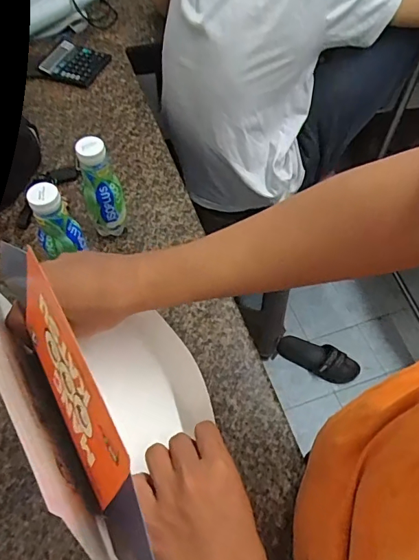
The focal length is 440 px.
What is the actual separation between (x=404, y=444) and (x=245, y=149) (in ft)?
2.317

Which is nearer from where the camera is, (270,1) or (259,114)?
(270,1)

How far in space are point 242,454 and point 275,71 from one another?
69.6cm

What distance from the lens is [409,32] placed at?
92.8 cm

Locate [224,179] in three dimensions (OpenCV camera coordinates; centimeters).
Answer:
(3.6, -23.1, 102.7)

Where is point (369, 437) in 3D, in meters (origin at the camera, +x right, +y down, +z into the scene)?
(0.151, 0.147, 0.417)

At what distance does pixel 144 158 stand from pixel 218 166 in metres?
0.196

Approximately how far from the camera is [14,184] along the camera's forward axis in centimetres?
81.6

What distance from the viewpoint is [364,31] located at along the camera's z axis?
86.1 cm

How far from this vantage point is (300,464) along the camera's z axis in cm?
57.2

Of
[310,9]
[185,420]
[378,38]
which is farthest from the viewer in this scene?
[378,38]

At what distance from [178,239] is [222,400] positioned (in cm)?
29.2

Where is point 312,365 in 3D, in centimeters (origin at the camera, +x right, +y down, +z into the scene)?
(34.4, 28.6, 148.7)

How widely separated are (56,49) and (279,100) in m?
0.549

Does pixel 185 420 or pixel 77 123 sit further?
pixel 77 123

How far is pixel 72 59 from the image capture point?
1035 millimetres

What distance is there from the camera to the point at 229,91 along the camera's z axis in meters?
0.867

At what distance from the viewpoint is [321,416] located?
56.32 inches

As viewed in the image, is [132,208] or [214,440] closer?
[214,440]

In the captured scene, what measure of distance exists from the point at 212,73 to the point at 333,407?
1079mm

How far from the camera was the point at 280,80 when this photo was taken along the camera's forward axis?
0.883 m

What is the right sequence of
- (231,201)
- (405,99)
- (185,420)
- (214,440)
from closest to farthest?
(214,440), (185,420), (231,201), (405,99)

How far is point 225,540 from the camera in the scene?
0.316 meters
